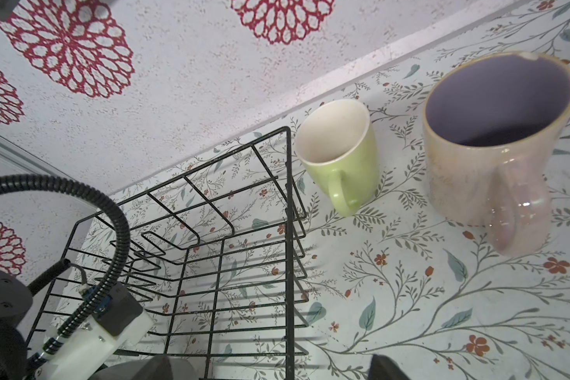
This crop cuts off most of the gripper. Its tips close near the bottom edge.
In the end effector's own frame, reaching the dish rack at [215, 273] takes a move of 4 inches left, 6 inches down and 11 inches forward.
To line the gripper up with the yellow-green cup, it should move 3 inches right and 1 inch up.
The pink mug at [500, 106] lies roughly 11 inches from the fingertips.
